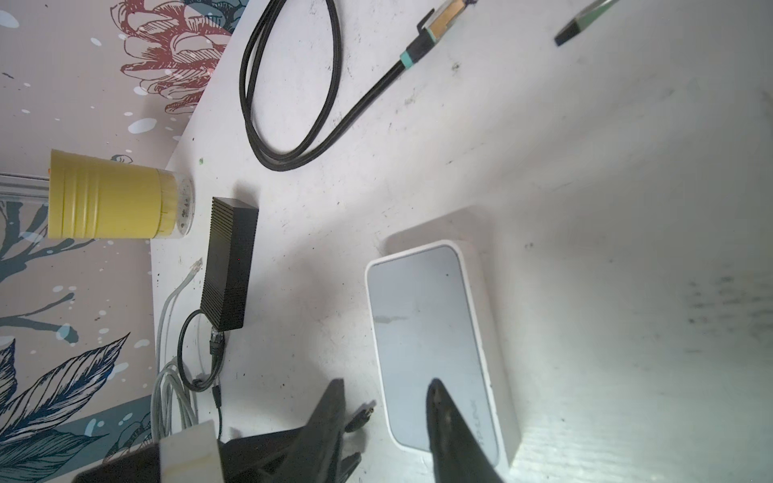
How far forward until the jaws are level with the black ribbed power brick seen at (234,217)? approximately 216 mm
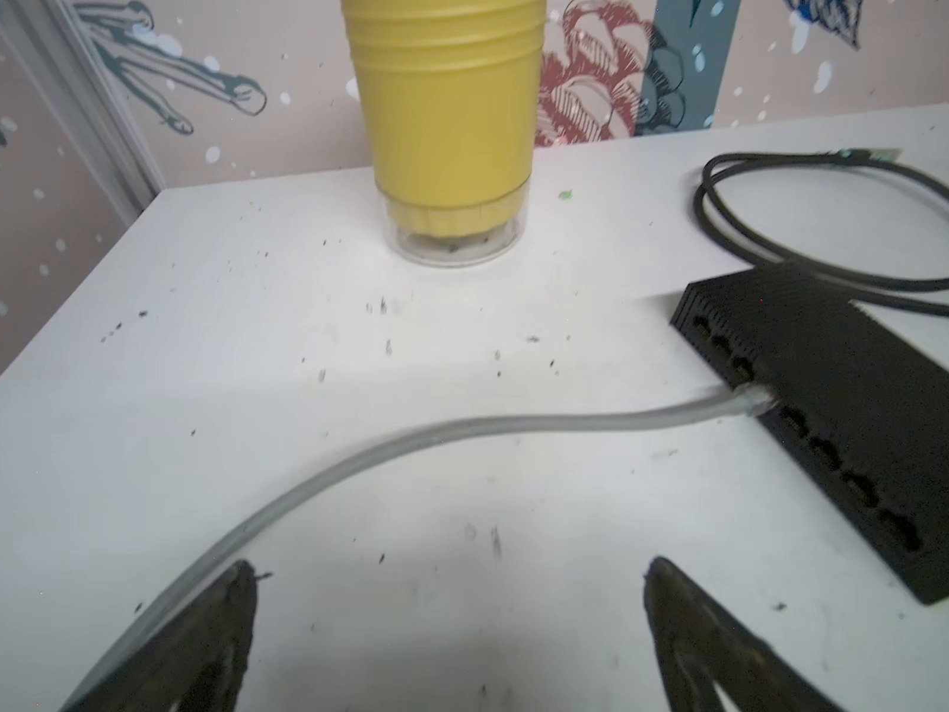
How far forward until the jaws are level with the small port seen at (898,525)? approximately 35 mm
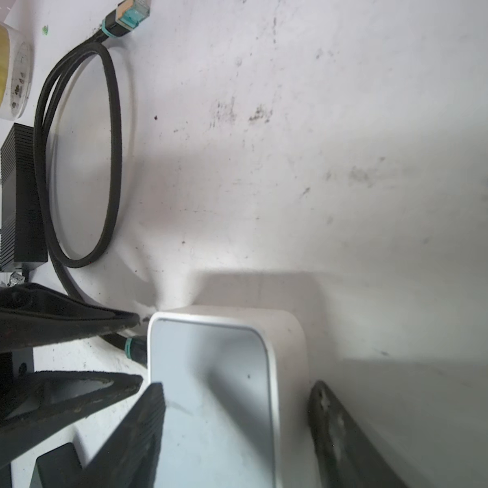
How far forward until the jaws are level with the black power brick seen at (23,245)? approximately 179 mm
